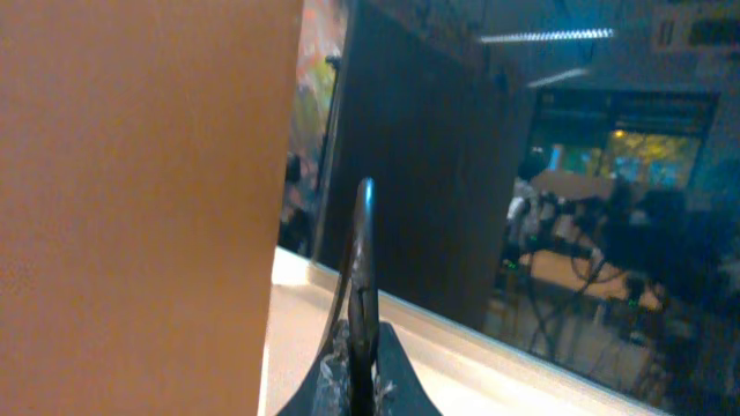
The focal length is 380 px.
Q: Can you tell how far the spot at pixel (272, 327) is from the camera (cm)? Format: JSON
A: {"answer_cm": 52}
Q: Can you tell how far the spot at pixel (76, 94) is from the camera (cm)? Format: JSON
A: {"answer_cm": 31}
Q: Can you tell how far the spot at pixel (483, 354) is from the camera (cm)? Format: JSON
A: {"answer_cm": 36}
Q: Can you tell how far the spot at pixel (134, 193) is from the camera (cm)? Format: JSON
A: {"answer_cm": 36}
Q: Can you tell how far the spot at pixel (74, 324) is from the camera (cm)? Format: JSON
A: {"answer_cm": 33}
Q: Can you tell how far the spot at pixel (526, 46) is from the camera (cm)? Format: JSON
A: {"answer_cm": 38}
